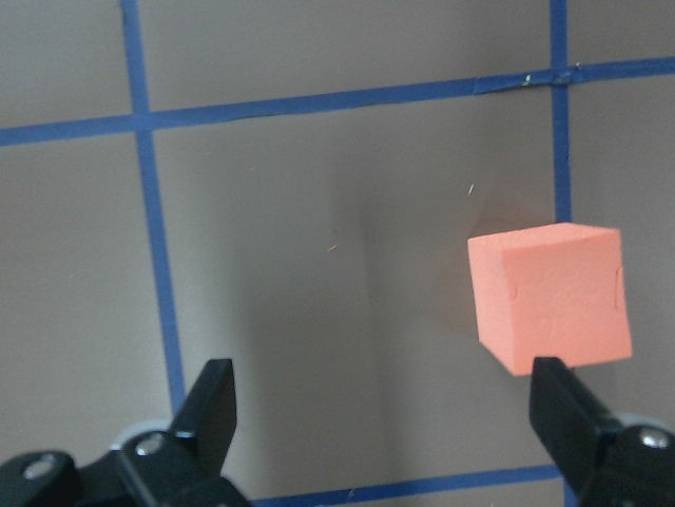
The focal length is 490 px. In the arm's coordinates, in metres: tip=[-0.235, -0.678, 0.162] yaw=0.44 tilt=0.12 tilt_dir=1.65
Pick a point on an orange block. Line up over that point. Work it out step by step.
Orange block: pixel (550, 296)
Spot straight below the gripper: (360, 295)
Error right in the image ≈ 0.089 m
Error up in the image ≈ 0.008 m
Image right, in the arm's axes = (cos(yaw), sin(yaw)) = (cos(0.44), sin(0.44)) = (0.905, 0.426)
Image up, in the arm's axes = (-sin(yaw), cos(yaw)) = (-0.426, 0.905)
Move = error right × image right + error up × image up = 0.089 × (0.905, 0.426) + 0.008 × (-0.426, 0.905) = (0.077, 0.045) m
Target = tip + move = (-0.235, -0.678) + (0.077, 0.045) = (-0.158, -0.633) m
Distance to move = √(0.077² + 0.045²) = 0.089 m
Already lined up (within 0.02 m)? 0.089 ≥ 0.02, so no
